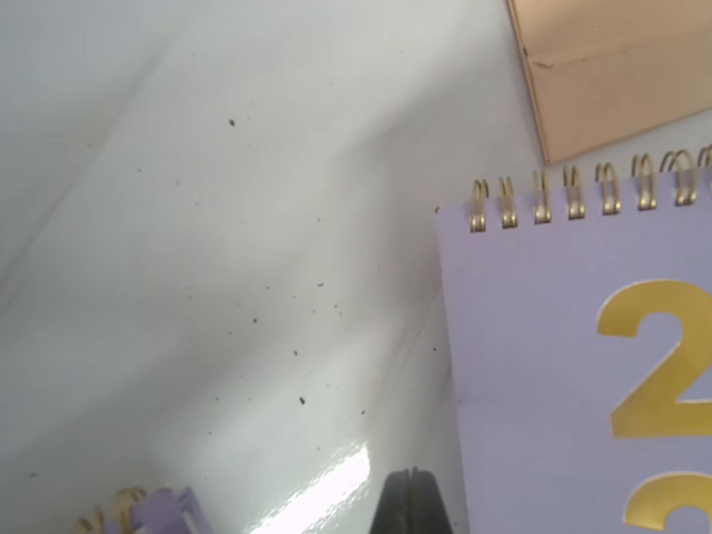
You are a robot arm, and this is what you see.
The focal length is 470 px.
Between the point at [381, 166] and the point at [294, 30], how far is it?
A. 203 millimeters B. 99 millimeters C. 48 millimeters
C
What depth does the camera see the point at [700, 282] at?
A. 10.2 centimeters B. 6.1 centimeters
A
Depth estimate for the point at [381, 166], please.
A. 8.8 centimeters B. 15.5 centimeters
B
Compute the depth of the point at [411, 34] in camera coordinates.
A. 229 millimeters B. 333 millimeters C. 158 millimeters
C
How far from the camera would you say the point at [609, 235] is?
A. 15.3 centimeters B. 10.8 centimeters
B
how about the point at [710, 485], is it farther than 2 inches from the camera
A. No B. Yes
B
